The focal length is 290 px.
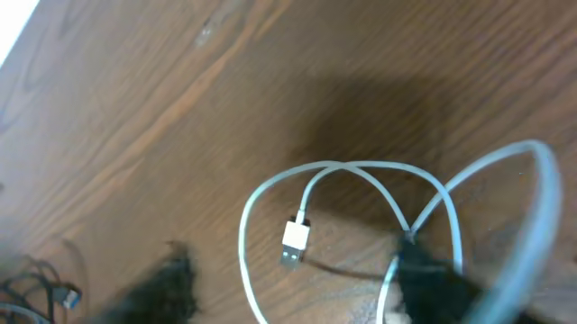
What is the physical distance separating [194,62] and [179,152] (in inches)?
2.93

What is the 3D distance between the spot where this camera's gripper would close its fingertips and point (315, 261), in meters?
0.08

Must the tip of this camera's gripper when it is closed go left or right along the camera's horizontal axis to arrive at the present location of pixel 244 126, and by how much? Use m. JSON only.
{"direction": "left", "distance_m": 0.029}

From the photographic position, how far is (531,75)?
13.1cm

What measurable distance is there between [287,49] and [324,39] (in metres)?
0.03

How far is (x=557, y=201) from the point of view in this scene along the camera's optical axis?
121 mm

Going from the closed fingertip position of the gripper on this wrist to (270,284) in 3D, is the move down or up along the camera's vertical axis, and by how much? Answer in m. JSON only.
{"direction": "down", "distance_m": 0.042}

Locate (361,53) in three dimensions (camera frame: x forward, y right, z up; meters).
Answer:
(0.170, 0.044, 0.063)

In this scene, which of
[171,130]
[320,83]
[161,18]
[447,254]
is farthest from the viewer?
[161,18]

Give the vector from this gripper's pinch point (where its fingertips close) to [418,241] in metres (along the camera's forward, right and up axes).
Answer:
(0.049, 0.066, -0.005)

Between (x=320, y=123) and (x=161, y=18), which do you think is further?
(x=161, y=18)

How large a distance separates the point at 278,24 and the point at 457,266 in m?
0.18

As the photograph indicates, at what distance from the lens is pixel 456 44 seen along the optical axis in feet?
0.48

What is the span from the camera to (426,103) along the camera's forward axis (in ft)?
0.49

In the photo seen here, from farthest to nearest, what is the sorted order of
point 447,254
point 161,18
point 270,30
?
point 161,18 > point 270,30 > point 447,254

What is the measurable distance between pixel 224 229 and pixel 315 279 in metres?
0.07

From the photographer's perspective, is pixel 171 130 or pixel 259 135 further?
pixel 171 130

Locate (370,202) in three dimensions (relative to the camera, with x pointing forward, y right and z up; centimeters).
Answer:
(15.7, 4.5, -2.3)

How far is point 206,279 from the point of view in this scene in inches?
8.08

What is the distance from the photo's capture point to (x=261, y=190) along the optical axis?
192mm

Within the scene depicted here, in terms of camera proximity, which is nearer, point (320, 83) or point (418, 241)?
point (418, 241)

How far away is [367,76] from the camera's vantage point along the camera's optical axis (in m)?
0.17

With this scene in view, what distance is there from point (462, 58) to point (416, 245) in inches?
3.77

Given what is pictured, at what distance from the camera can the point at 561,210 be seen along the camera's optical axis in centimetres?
12.0

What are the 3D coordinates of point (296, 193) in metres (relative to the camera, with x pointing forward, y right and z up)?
(0.180, 0.006, -0.020)

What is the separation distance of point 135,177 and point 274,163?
0.468 ft

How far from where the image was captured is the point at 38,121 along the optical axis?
14.27 inches
